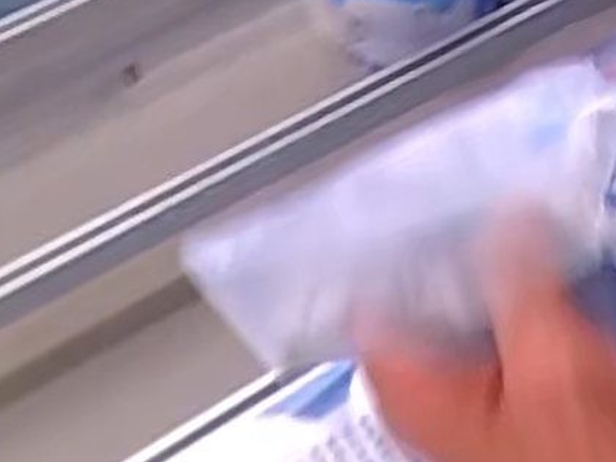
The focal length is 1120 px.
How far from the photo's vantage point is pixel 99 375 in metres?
0.686

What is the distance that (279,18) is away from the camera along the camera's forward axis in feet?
2.833

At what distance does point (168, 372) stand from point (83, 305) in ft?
0.221

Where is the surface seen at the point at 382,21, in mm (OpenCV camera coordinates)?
(49, -139, 733)

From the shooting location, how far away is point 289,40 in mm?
840

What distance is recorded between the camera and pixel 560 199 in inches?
12.22

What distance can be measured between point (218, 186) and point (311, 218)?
346mm

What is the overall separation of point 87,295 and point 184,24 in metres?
0.254

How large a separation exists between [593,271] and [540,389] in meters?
0.034

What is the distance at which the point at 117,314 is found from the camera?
2.380ft

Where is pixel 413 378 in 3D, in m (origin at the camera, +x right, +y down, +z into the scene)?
(0.029, 0.039, 0.306)

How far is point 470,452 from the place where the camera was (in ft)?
0.991

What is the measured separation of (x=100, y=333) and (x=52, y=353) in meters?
0.031

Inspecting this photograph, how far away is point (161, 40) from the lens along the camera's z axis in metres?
0.849

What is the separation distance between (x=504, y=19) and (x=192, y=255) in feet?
1.371

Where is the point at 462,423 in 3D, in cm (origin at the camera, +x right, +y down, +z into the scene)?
(4.1, 5.1, 30.2)

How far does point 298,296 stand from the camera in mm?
315

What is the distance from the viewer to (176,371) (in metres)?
0.695
